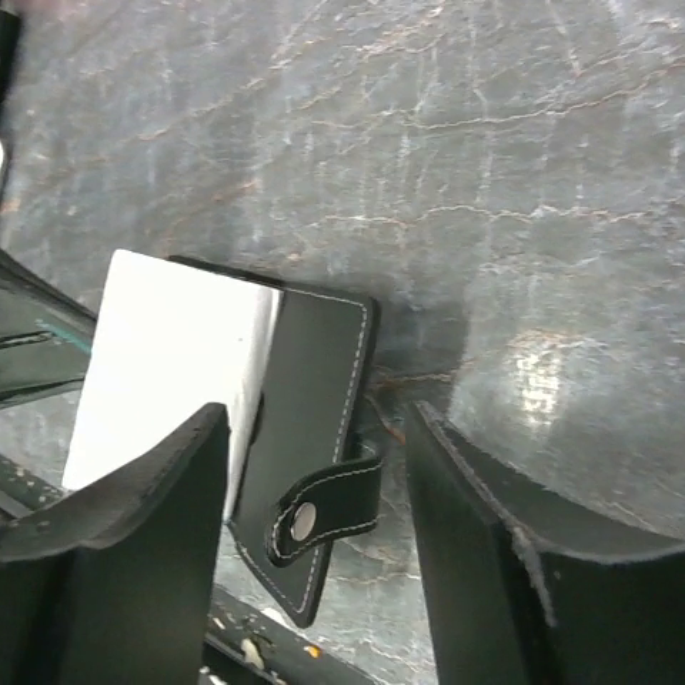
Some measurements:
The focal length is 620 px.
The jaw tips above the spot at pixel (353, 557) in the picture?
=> Yes.
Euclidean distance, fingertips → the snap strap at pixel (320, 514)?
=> 3.2 centimetres.
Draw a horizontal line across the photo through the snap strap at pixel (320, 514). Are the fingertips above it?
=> Yes.
